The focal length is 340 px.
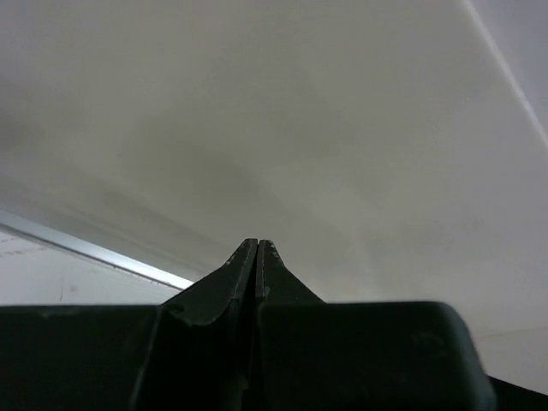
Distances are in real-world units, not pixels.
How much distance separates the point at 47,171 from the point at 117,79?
0.612ft

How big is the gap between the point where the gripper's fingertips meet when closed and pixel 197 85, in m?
0.198

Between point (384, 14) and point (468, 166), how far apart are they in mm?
197

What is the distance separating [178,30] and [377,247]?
38.5 centimetres

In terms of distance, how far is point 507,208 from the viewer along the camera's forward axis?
40.3cm

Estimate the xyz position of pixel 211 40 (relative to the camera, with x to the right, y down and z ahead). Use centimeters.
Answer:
(-4.4, -13.3, 25.9)

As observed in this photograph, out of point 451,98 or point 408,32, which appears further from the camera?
point 451,98

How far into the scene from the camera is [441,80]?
10.84 inches

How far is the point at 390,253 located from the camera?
0.504 meters

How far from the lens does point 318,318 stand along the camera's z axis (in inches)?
1.26

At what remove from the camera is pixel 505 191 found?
37.9 cm

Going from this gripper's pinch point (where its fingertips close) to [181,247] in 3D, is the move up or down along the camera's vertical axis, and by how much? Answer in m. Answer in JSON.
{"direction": "down", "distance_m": 0.042}

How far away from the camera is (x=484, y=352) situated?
78.5 cm

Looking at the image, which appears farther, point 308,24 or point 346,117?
point 346,117

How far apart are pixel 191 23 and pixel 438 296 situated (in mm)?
617

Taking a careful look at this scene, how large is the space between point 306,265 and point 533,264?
0.346 metres

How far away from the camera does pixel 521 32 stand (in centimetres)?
24.9

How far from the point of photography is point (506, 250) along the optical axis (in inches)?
18.86

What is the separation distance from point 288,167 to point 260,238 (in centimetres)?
15.7

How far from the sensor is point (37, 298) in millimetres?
444

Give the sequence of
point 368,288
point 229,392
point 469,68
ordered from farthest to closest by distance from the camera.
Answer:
point 368,288
point 469,68
point 229,392

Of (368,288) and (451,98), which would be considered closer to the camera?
(451,98)

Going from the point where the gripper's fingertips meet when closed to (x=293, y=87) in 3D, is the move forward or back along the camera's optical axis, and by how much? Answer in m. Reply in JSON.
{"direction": "forward", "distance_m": 0.138}

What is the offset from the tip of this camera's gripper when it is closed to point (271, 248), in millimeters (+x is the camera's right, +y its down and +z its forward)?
(6, -2, -21)

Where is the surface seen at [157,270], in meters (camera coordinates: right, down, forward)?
(-0.193, 0.104, 0.582)

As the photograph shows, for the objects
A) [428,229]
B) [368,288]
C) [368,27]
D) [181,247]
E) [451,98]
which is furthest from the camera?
[368,288]

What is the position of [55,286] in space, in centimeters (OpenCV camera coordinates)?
(-29.8, 10.7, 46.4)
